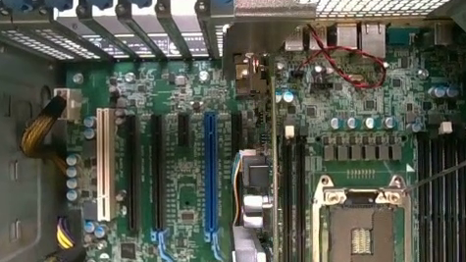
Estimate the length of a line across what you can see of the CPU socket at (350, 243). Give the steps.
Physical size ~ 7.5 cm
Endpoints: (313, 243), (411, 243)
Size in the image = 411 - 313 = 98 px
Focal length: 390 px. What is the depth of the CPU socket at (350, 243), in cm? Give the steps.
Depth = focal length * physical size / size in the image = 390 * 7.5 / 98 = 29.8 cm
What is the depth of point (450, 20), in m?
0.270
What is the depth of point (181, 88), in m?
0.306
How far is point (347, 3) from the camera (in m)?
0.235
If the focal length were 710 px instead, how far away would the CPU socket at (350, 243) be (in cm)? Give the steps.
Depth = focal length * physical size / size in the image = 710 * 7.5 / 98 = 54.3 cm
